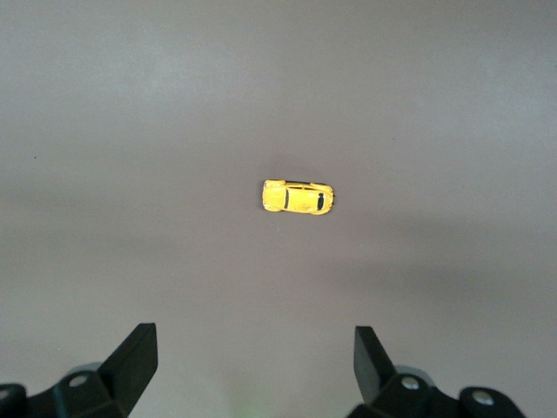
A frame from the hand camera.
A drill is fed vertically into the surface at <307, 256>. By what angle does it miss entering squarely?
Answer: 0 deg
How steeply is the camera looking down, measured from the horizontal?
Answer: 76 deg
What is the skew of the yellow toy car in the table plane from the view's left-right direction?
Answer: 3 deg
